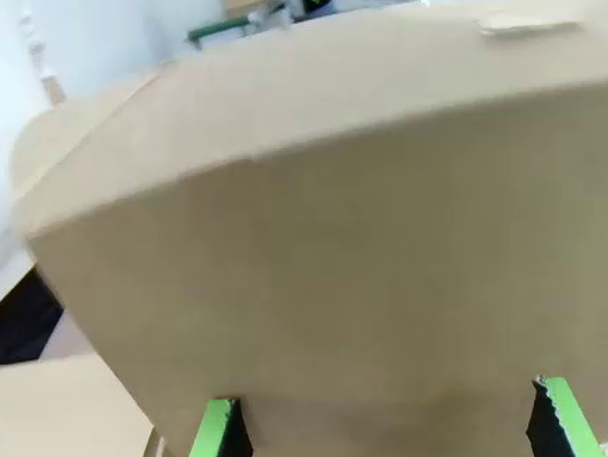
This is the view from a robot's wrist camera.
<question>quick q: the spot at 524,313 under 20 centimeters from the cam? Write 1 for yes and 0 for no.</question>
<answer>1</answer>
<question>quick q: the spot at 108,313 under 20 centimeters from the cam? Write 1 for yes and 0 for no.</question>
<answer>1</answer>
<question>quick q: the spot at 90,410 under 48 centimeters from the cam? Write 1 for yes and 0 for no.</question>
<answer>1</answer>
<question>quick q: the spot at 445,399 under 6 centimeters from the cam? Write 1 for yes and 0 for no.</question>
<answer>0</answer>
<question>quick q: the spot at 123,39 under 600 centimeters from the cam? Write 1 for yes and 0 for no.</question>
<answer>1</answer>
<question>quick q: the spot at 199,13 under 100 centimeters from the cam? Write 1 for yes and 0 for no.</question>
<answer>0</answer>
